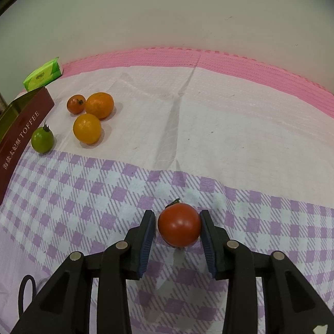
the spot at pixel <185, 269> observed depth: 0.10 m.
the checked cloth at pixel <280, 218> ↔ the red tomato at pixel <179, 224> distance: 0.10 m.
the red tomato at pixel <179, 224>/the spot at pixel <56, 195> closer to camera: The red tomato at pixel <179, 224>.
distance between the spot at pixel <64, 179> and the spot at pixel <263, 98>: 0.31 m.
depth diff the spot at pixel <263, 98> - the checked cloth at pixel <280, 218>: 0.10 m.
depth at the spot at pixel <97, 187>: 0.14 m.
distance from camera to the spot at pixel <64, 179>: 0.15 m.
